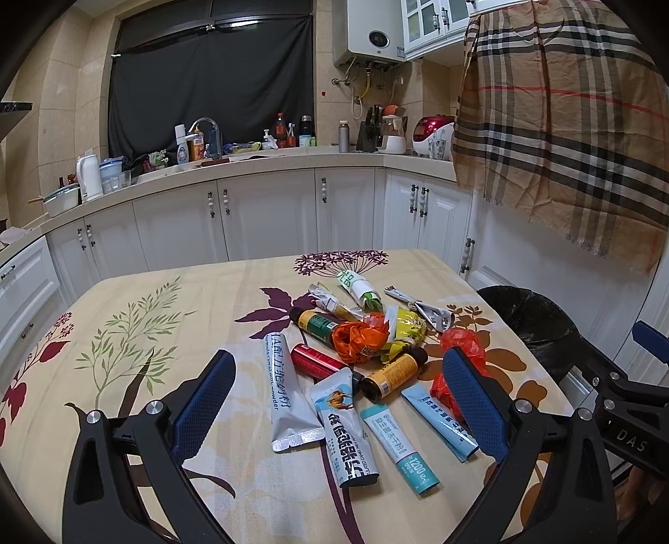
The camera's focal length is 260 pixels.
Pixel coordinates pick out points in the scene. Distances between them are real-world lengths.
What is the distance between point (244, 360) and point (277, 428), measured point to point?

0.099 m

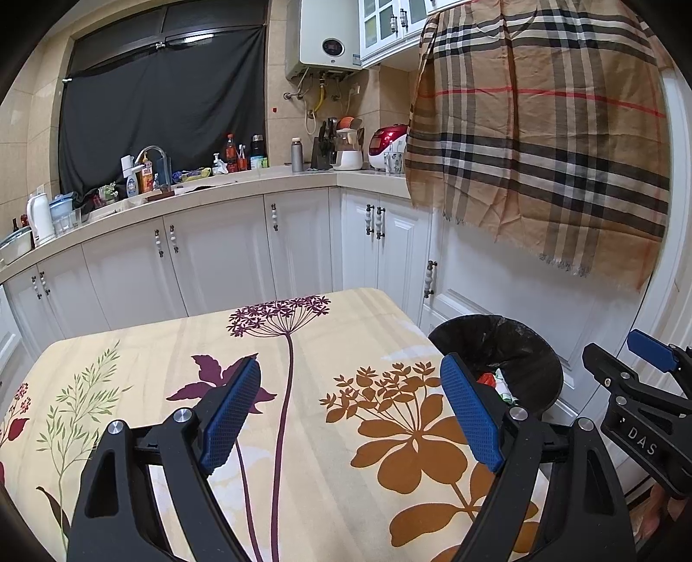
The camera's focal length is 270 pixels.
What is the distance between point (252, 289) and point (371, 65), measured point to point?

1.324 m

